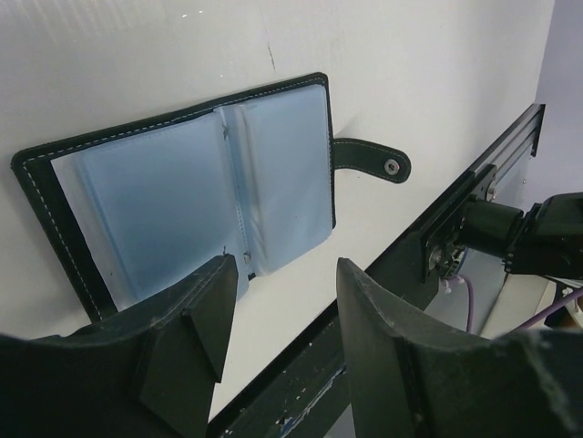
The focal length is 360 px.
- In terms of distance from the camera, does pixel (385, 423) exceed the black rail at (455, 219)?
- No
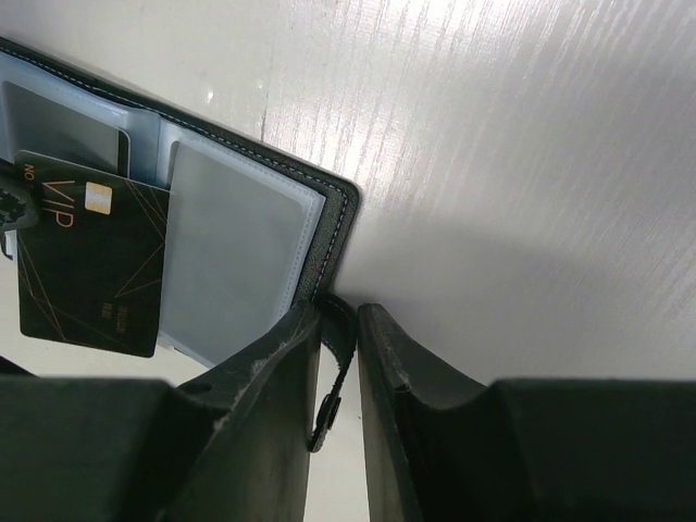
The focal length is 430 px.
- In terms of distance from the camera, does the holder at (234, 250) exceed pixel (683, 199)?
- Yes
